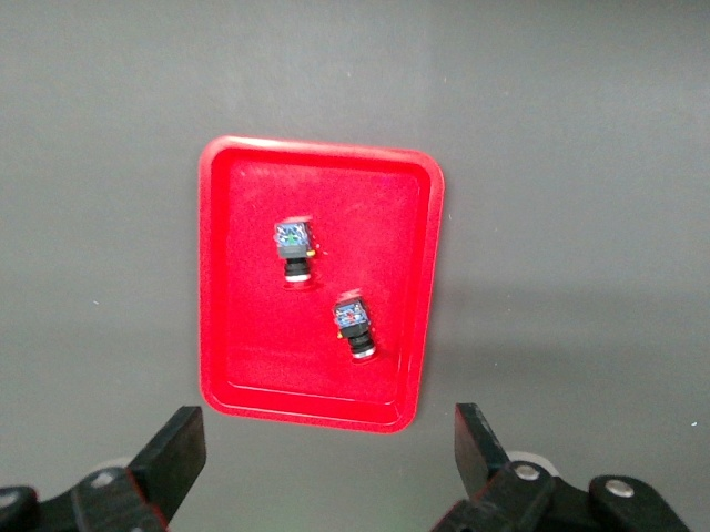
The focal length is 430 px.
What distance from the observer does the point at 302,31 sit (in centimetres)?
45.3

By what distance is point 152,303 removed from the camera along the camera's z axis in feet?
1.762

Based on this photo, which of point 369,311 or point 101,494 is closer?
point 101,494

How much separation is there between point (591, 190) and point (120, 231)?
0.547 metres

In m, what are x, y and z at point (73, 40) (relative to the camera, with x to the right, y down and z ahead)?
(-0.315, -0.255, 0.472)

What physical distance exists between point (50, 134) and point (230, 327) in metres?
0.307

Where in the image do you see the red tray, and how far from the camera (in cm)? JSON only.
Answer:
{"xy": [244, 333], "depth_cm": 53.6}

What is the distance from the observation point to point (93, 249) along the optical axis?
0.527m

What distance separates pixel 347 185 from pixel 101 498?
0.417m

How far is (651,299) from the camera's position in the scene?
0.487 m

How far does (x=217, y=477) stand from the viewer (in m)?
0.589

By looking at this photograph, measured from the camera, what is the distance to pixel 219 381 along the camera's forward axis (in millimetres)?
544

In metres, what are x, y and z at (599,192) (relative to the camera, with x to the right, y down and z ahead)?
(0.263, -0.086, 0.465)

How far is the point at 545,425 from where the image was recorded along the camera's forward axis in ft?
1.746

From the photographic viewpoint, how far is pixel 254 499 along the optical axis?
1.943 feet

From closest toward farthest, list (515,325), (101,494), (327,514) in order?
(101,494), (515,325), (327,514)

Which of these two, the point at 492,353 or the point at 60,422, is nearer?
the point at 492,353

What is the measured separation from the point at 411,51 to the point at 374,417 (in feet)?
1.381
